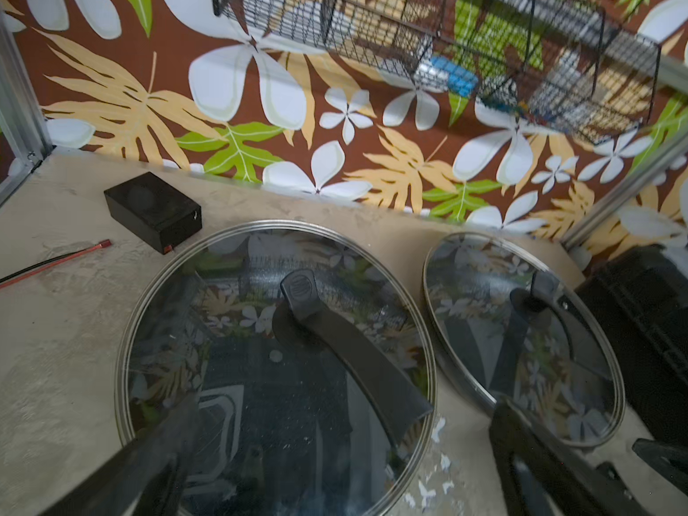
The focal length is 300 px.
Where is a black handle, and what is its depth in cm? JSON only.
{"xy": [400, 404], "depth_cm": 20.3}
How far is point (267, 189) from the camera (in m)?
0.598
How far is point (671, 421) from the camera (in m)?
0.462
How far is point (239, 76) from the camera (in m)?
0.470
